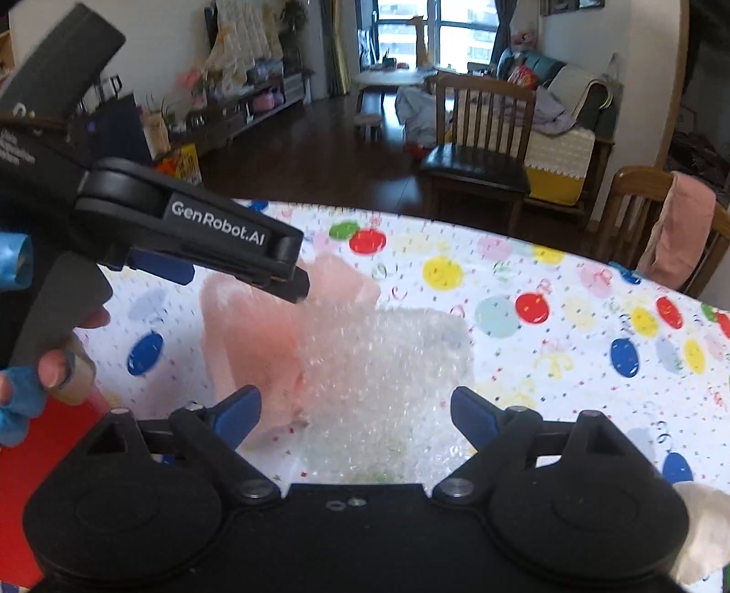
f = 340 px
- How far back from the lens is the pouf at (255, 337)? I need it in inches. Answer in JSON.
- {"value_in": 7}
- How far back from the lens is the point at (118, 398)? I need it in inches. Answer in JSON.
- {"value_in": 10}
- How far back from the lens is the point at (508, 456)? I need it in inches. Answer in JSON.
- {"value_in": 3}
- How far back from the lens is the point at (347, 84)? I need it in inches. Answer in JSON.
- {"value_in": 149}
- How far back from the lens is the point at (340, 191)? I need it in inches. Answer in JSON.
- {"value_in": 77}
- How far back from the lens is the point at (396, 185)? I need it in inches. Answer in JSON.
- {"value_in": 77}
